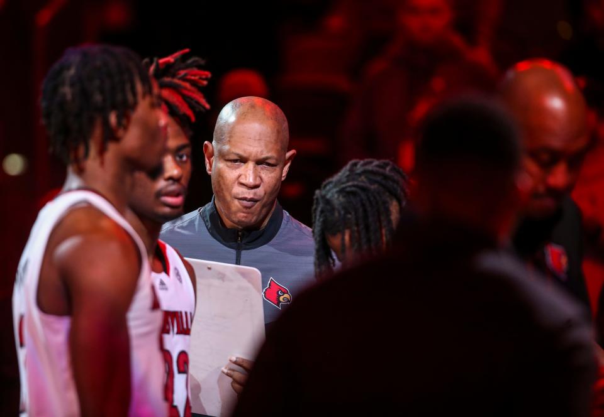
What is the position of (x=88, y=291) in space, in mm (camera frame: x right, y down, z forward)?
(-516, 200, 4008)

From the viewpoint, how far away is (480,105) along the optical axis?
11.8 feet

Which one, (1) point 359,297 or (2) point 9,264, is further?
(2) point 9,264

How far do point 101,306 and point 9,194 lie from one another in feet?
31.3

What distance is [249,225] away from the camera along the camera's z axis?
7.24m

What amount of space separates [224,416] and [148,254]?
1.11 metres

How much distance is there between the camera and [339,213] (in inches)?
212

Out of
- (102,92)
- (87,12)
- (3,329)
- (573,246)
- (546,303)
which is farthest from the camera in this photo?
(87,12)

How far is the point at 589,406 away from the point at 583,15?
8.78 m

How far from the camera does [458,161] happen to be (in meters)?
3.50

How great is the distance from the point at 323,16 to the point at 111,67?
43.4ft

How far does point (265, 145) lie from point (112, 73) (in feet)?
8.81

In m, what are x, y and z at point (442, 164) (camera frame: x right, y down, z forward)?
(0.30, -0.09, 3.54)

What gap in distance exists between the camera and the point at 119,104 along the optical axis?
14.5 ft

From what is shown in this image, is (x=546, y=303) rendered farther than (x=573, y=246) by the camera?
No

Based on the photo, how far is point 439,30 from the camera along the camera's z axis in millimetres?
11969

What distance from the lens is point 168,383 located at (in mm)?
4758

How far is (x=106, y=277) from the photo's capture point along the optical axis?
402 cm

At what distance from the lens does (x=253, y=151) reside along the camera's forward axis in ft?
23.2

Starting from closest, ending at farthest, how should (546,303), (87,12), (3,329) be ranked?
(546,303) < (3,329) < (87,12)

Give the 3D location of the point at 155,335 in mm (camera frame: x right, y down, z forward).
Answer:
(-390, 336, 4398)

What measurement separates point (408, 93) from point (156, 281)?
699 cm

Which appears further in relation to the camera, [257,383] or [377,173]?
[377,173]
